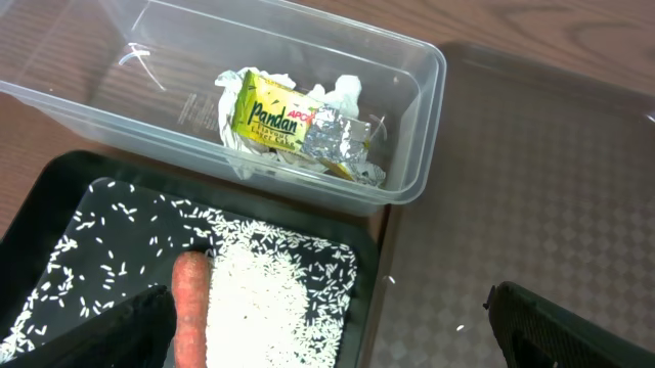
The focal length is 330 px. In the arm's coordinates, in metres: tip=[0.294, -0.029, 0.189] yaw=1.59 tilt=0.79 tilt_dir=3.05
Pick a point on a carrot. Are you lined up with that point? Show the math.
Carrot: pixel (191, 264)
Where the gripper would land, going straight down: (302, 299)
Offset right in the image ≈ -0.087 m
Offset up in the image ≈ 0.025 m
Image right, in the arm's axes = (cos(yaw), sin(yaw)) = (cos(1.59), sin(1.59)) = (-0.019, 1.000)
Image up, in the arm's axes = (-sin(yaw), cos(yaw)) = (-1.000, -0.019)
Move = offset right * image right + offset up * image up = -0.087 * (-0.019, 1.000) + 0.025 * (-1.000, -0.019) = (-0.023, -0.087) m
Goal = tip + move = (0.294, -0.029) + (-0.023, -0.087) = (0.271, -0.116) m
Length of the move = sqrt((-0.023)^2 + (-0.087)^2) = 0.090 m
Lined up (within 0.02 m)? 0.090 >= 0.02, so no
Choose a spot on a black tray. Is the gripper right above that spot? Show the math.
Black tray: pixel (74, 170)
Where the gripper would land, going straight down: (302, 299)
Offset right in the image ≈ -0.192 m
Offset up in the image ≈ 0.099 m
Image right, in the arm's axes = (cos(yaw), sin(yaw)) = (cos(1.59), sin(1.59)) = (-0.019, 1.000)
Image up, in the arm's axes = (-sin(yaw), cos(yaw)) = (-1.000, -0.019)
Move = offset right * image right + offset up * image up = -0.192 * (-0.019, 1.000) + 0.099 * (-1.000, -0.019) = (-0.095, -0.194) m
Goal = tip + move = (0.294, -0.029) + (-0.095, -0.194) = (0.199, -0.223) m
Length of the move = sqrt((-0.095)^2 + (-0.194)^2) = 0.216 m
Lined up (within 0.02 m)? 0.216 >= 0.02, so no
